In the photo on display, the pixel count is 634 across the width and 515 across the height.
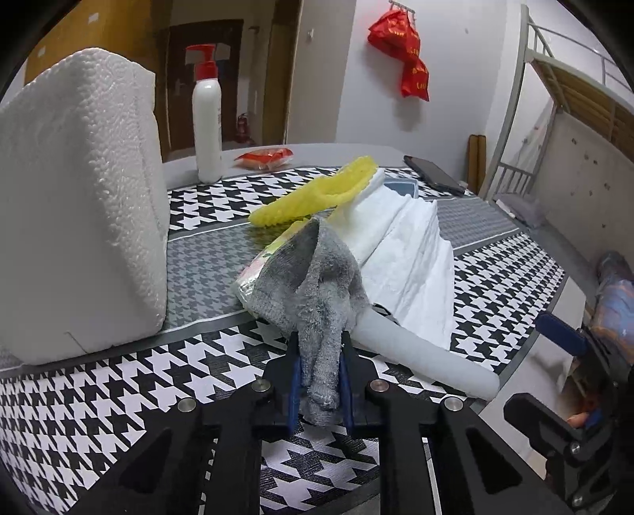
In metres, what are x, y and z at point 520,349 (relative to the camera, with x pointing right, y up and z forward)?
(0.173, -0.063, 0.148)

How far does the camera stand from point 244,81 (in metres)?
2.576

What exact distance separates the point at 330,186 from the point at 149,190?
0.126m

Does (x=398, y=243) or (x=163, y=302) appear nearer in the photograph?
(x=163, y=302)

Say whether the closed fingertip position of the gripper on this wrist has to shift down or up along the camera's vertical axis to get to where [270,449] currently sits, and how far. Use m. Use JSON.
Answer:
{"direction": "down", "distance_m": 0.050}

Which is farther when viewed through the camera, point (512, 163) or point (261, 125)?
point (261, 125)

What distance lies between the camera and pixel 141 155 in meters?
0.112

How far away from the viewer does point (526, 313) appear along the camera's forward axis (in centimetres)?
17.9

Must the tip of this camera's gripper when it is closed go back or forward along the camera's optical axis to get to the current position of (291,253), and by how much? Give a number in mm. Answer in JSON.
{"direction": "back", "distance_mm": 18}

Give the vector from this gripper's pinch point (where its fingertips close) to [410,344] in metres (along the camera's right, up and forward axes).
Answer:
(0.056, -0.007, 0.007)

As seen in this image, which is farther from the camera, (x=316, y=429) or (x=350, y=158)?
(x=350, y=158)

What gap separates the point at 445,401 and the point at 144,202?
0.183m

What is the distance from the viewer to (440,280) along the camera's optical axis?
183 millimetres

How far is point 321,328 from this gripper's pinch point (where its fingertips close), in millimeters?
29

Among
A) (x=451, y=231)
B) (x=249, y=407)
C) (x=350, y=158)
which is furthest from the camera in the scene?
(x=350, y=158)

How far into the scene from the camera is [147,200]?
5.01 inches

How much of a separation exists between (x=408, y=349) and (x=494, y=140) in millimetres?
2514

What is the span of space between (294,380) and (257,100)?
3.281m

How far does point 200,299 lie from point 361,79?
1419mm

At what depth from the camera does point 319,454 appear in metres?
0.097

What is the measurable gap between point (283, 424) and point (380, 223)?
0.557ft

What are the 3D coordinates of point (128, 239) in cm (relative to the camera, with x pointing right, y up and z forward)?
(-8.9, 1.7, 8.7)

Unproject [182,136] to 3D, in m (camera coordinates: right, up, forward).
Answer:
(-1.999, 2.043, 2.752)

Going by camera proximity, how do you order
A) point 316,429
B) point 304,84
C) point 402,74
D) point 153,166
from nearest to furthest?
point 316,429 < point 153,166 < point 402,74 < point 304,84

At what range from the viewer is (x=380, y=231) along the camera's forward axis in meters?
0.193

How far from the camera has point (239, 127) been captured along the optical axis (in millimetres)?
2949

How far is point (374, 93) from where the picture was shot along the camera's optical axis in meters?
1.090
